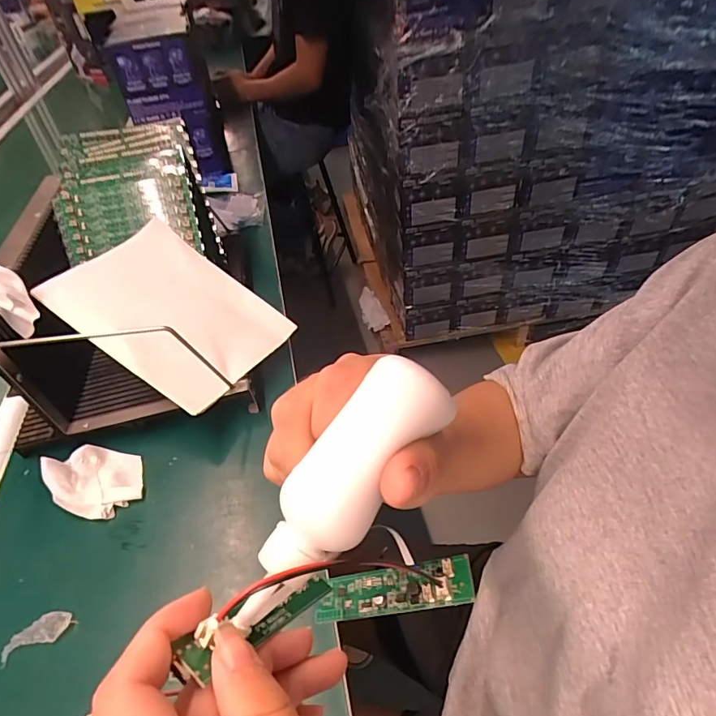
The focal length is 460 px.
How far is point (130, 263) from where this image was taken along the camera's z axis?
582 mm

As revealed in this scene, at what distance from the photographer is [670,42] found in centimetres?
112.6

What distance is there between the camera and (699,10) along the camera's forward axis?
110.4 cm

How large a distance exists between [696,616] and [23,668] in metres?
0.48

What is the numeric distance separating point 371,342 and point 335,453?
59.61 inches

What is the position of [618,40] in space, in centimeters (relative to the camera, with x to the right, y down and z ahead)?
(57.0, -68.7, 110.8)

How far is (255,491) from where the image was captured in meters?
0.47

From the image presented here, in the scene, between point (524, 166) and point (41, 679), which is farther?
point (524, 166)

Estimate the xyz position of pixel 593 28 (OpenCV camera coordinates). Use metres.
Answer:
(0.512, -0.708, 1.101)

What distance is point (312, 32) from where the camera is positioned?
1613 millimetres

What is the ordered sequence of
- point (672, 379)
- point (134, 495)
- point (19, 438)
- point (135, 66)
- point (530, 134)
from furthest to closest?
point (530, 134) → point (135, 66) → point (19, 438) → point (134, 495) → point (672, 379)

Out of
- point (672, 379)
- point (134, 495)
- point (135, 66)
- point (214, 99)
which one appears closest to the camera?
point (672, 379)

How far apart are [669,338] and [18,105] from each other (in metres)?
2.42

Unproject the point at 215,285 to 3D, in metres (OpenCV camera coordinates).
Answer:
(-0.187, -0.090, 0.604)

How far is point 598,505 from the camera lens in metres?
0.27

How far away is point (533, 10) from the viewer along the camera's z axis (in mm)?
1049

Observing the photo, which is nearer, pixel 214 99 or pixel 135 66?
pixel 135 66

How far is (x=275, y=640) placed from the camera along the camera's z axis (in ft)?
0.51

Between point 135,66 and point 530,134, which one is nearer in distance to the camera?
point 135,66

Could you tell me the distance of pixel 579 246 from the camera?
1.41 metres

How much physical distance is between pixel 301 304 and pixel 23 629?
1.46m

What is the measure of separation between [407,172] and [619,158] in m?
0.56

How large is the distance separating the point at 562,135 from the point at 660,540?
122.0 centimetres
